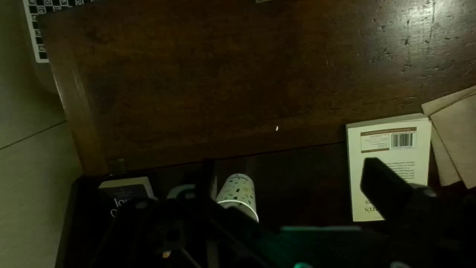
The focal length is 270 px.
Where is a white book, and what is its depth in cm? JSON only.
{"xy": [391, 139], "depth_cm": 46.8}
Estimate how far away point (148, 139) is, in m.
0.549
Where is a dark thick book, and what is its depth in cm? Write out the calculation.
Position in the image: (123, 190)
Edges: (105, 201), (149, 181)
Size in the image = √((149 - 105)² + (201 - 181)²) = 48 px
Physical size ≈ 10.6 cm
Depth = focal length · physical size / size in the image = 270 · 10.6 / 48 = 59.6 cm
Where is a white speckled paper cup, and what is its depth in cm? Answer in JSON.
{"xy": [235, 196], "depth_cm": 45.4}
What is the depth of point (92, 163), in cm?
58.6
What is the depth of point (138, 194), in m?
0.565
